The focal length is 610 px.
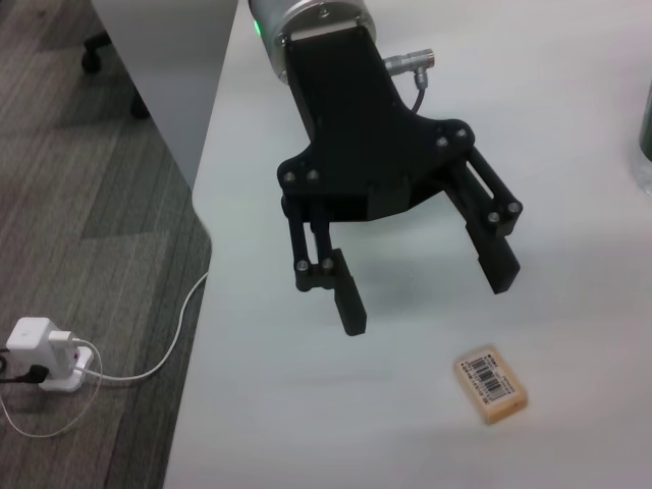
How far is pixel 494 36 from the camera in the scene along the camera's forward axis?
1.628 feet

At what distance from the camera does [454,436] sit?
0.295 m

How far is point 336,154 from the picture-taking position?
0.257 metres

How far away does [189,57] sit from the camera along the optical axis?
82.8cm

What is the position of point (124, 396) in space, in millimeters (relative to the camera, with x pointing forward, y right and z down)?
(1282, -429, 311)

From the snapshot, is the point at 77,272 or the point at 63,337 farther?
the point at 77,272

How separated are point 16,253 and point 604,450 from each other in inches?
65.20

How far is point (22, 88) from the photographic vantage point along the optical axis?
2.190 metres

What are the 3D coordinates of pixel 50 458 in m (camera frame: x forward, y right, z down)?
(1.223, -0.555, 0.419)

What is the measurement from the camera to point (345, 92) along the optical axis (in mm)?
273

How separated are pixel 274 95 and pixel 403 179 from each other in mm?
278

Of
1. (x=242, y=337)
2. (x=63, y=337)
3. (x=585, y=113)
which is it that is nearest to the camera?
(x=242, y=337)

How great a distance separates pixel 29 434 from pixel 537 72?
48.45 inches

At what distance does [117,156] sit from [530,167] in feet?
5.374

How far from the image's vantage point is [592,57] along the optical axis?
0.456m

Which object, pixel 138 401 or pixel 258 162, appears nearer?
pixel 258 162

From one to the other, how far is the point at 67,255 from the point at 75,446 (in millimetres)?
550

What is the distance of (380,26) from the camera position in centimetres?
53.7

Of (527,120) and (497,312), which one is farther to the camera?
(527,120)

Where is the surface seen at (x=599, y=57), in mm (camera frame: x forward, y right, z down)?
(454, 194, -137)

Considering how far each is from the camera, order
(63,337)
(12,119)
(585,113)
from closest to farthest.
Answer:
(585,113), (63,337), (12,119)

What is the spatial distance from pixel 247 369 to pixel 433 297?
0.111 metres

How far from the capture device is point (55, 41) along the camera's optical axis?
7.770 ft
